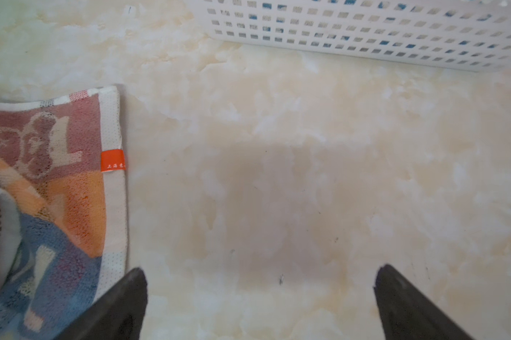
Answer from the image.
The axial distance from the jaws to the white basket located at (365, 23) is 126 millimetres.
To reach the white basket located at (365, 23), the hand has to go right.
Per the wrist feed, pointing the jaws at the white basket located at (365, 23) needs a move up.
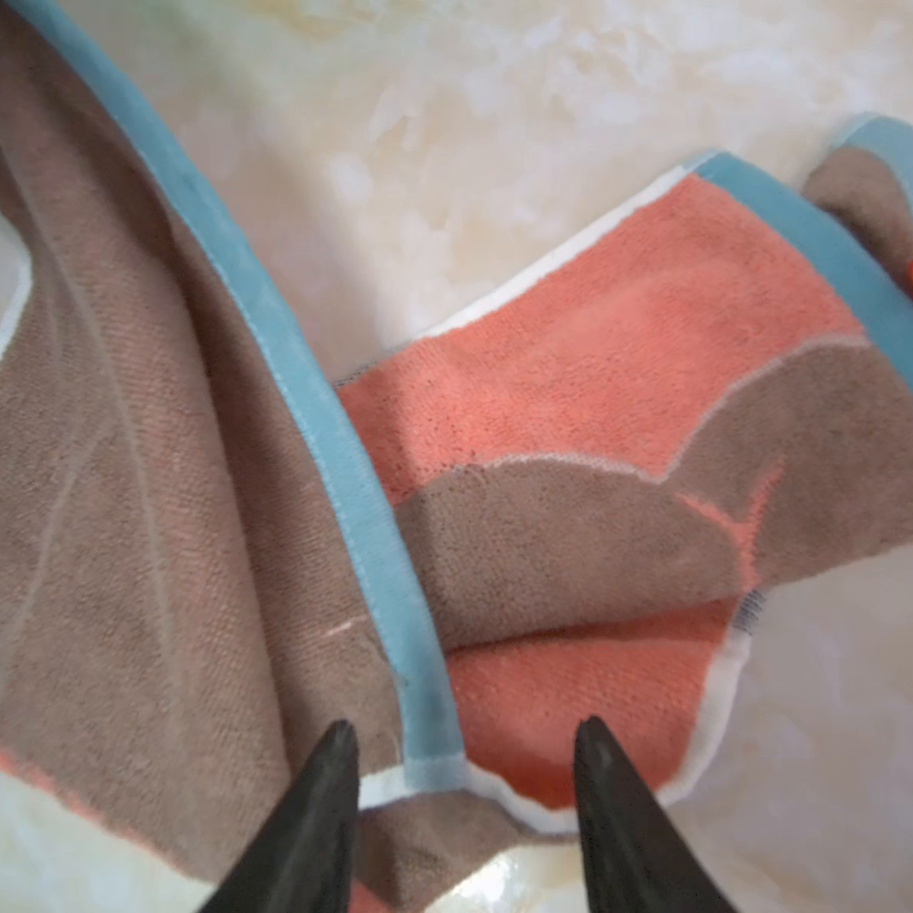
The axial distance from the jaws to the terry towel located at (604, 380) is 74 millimetres.
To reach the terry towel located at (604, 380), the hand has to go right.
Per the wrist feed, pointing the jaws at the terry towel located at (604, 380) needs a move up.
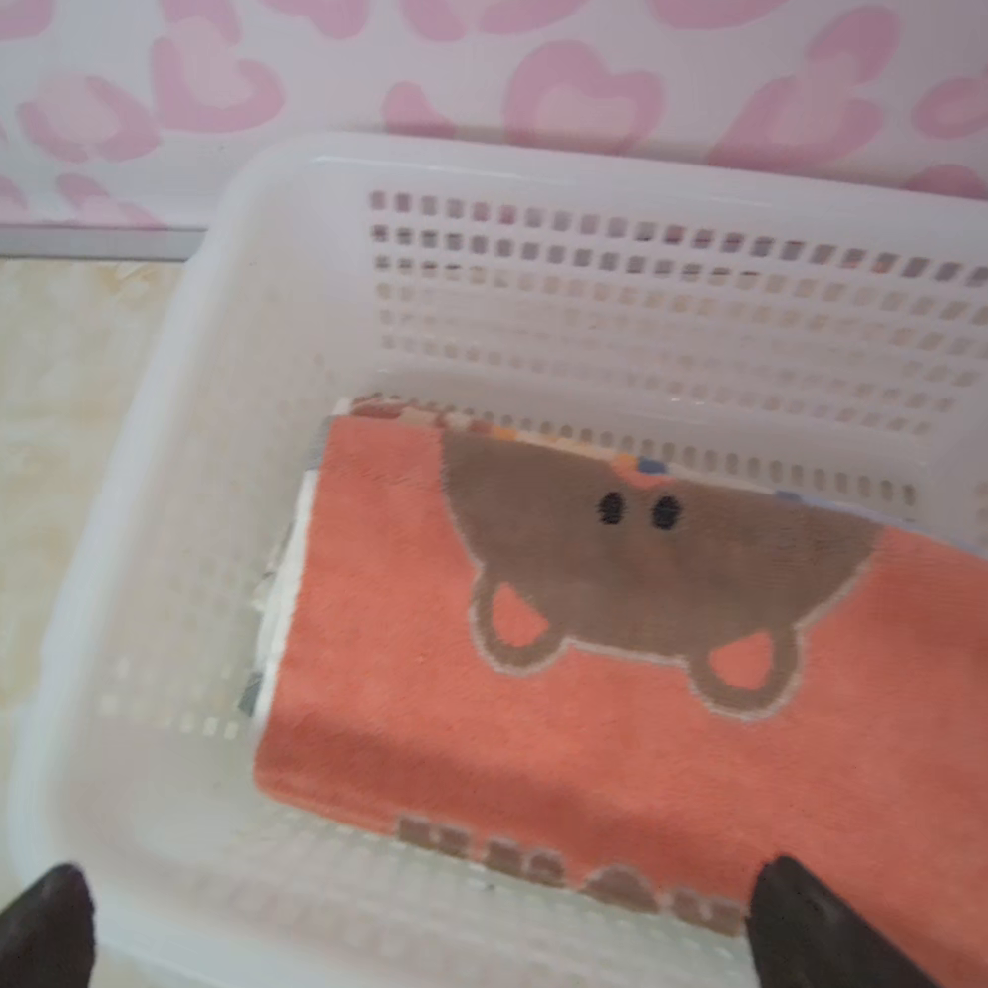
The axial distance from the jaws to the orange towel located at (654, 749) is 110 millimetres.
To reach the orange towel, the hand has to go right.
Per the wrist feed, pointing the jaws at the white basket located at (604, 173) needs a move up.
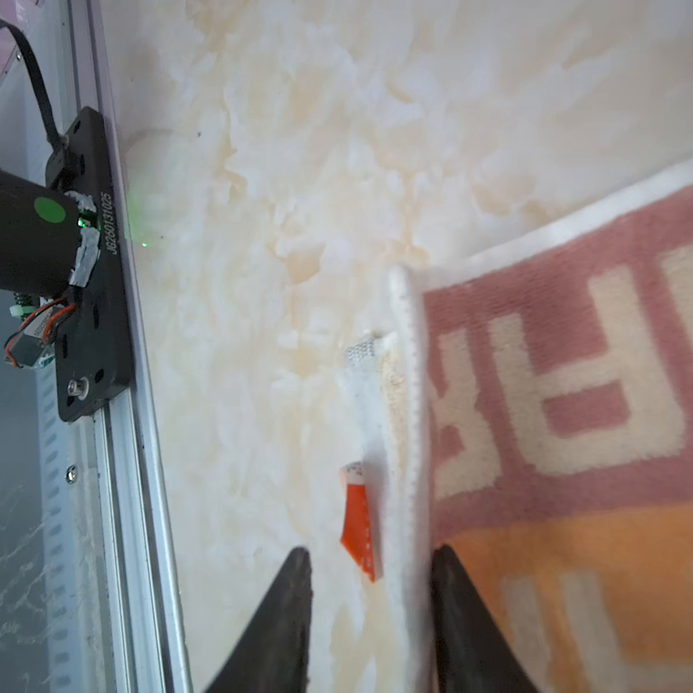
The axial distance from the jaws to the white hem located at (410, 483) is 27 millimetres.
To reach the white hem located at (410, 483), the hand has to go right.
